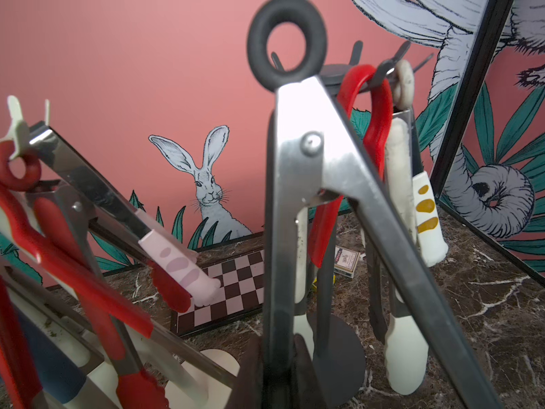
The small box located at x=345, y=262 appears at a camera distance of 51.1 centimeters.
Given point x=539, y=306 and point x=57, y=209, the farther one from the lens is point x=539, y=306.
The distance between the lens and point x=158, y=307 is 50.2 centimeters.
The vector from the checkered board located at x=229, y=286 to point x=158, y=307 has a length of 16.7 centimeters.
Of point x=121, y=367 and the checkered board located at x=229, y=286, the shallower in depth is point x=121, y=367.
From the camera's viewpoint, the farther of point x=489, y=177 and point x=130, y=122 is point x=489, y=177.
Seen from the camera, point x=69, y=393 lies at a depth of 14.7 centimeters.
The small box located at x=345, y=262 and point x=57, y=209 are 49.2 centimeters apart.
